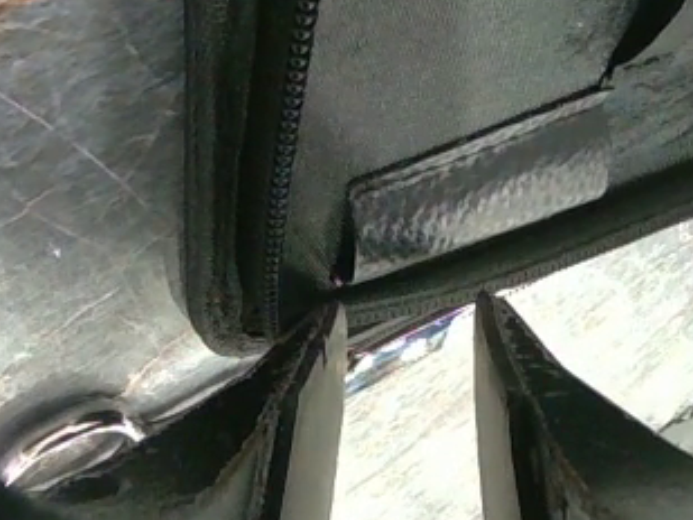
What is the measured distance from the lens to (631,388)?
12.44 inches

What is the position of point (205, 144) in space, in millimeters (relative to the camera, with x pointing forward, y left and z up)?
(112, 18, 15)

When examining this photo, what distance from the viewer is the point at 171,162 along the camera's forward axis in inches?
4.65

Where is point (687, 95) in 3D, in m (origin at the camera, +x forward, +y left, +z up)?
(0.161, -0.065, 0.031)

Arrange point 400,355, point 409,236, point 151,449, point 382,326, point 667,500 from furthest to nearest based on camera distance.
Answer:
point 400,355
point 382,326
point 409,236
point 151,449
point 667,500

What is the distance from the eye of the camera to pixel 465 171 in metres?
0.136

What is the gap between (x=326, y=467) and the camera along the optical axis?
0.411 feet

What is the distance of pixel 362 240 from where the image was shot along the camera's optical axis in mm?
135

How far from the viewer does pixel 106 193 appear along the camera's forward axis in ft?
0.381

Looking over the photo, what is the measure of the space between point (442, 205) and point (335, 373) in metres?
0.031

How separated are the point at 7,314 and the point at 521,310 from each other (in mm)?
127

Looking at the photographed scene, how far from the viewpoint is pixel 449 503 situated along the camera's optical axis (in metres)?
0.289

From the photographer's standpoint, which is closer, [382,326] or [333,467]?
[333,467]

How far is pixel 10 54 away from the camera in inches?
3.73

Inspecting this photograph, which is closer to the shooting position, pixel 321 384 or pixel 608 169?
pixel 321 384

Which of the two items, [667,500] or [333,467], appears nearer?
[667,500]

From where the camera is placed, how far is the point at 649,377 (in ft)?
1.051

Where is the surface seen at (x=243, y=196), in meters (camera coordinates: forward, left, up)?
(0.117, 0.013, 0.009)

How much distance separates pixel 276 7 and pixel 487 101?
0.044m

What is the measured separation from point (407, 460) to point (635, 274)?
0.265 ft

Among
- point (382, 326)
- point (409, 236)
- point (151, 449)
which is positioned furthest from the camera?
point (382, 326)

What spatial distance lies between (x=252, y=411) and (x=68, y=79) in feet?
0.139

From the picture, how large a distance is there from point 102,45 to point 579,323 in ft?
0.574
